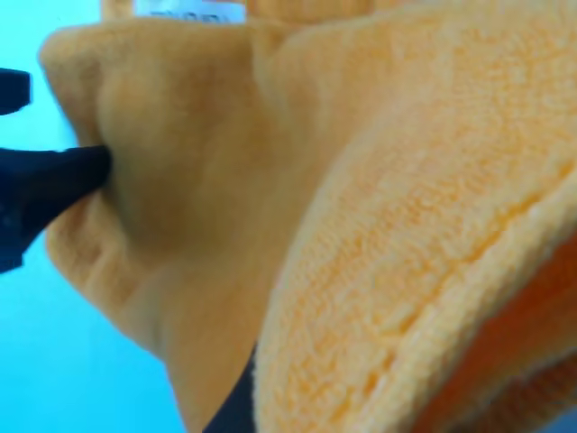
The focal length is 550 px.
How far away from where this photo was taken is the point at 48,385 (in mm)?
370

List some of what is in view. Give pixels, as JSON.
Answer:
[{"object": "towel", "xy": [379, 226]}]

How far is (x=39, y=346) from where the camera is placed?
1.215 feet

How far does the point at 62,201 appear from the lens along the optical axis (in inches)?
10.61

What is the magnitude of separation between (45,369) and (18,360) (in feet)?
0.125

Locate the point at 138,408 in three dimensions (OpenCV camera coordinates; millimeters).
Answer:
(-84, 105, 308)

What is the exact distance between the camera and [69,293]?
33.5 centimetres

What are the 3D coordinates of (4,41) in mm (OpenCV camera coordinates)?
(-177, -109, 343)

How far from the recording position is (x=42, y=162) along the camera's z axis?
0.257 meters

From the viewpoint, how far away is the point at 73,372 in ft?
1.138

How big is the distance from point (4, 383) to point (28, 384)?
39 mm

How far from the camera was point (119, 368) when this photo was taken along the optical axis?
0.314 metres

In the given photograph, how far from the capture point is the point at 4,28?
342 mm
